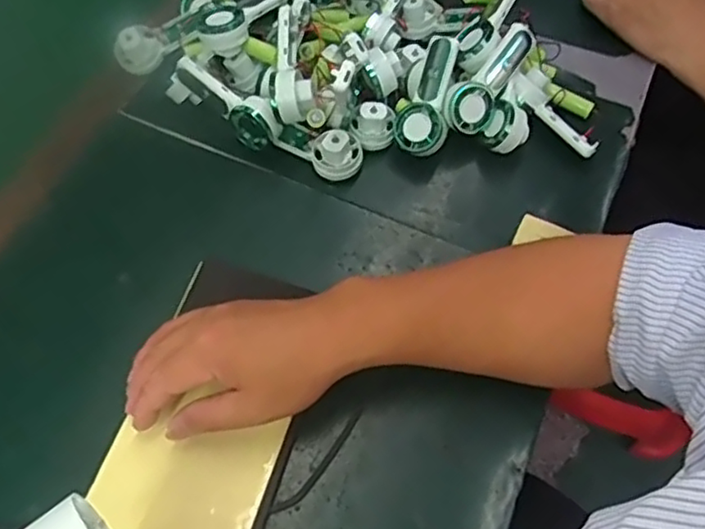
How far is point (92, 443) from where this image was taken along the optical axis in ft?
1.432

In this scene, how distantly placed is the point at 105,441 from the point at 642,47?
21.56 inches

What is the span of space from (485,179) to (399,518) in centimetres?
26.9

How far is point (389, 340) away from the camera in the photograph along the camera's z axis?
1.307 ft

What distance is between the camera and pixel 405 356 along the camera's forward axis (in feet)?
1.326

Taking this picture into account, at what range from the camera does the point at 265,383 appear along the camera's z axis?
380 millimetres

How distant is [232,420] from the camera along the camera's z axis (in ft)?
1.270

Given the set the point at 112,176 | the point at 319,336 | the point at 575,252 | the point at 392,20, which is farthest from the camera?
the point at 392,20

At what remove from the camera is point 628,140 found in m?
0.556

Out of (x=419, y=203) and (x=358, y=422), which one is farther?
(x=419, y=203)

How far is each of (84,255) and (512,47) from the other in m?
0.364

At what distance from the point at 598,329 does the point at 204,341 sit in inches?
9.29

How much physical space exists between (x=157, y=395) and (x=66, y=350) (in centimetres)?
11.6

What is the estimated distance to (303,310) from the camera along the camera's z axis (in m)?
0.396

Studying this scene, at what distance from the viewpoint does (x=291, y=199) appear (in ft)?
1.685

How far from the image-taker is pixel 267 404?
1.262 feet

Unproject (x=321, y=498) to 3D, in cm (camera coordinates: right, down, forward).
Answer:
(-2.0, 14.7, 41.3)

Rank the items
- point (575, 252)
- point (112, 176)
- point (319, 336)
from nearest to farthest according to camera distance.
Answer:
point (319, 336) → point (575, 252) → point (112, 176)

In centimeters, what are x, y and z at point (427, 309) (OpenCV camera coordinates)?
(4.6, 2.7, 40.2)

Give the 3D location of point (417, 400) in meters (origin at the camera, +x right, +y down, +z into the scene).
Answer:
(0.044, 0.092, 0.445)

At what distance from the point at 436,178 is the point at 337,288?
0.168m

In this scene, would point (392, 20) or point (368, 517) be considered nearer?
point (368, 517)

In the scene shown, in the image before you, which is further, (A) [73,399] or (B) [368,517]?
(A) [73,399]
